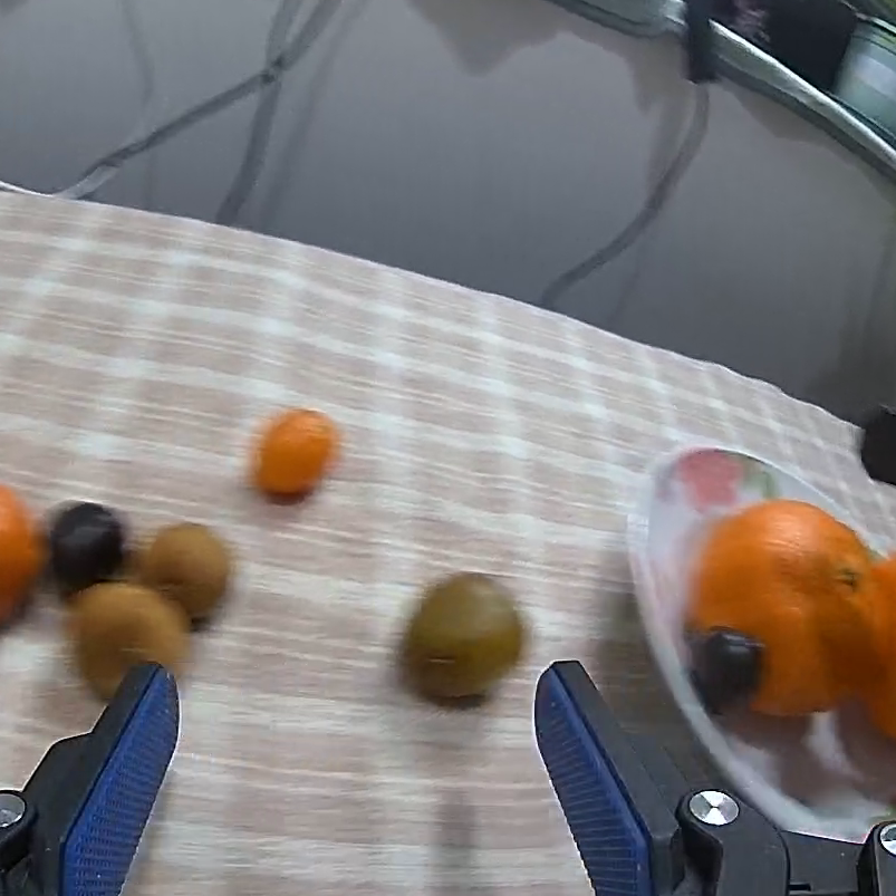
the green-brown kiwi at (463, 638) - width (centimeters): 3.7
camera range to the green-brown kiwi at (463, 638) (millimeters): 168
